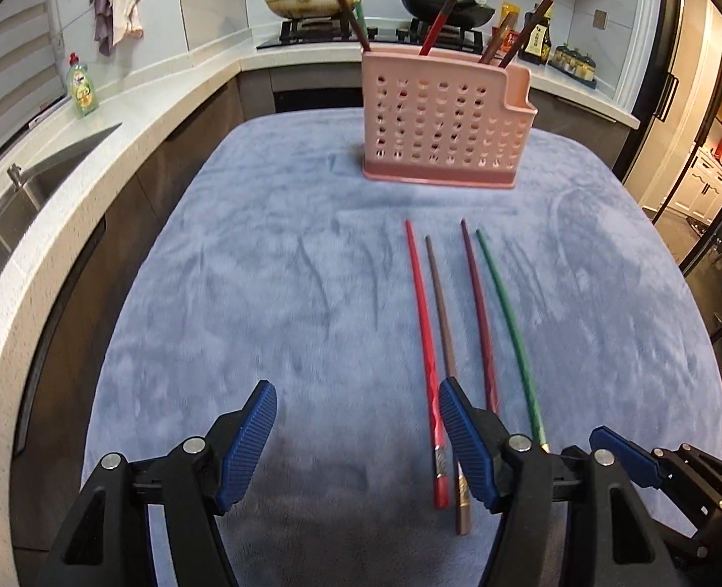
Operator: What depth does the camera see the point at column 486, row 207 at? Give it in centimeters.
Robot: 30.7 cm
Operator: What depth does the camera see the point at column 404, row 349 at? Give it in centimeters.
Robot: 21.4 cm
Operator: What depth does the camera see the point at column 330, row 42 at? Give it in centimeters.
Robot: 67.0 cm
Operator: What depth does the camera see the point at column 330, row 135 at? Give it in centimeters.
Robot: 40.2 cm
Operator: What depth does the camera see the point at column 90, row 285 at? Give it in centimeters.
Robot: 27.0 cm
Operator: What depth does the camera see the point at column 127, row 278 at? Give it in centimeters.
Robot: 34.9 cm
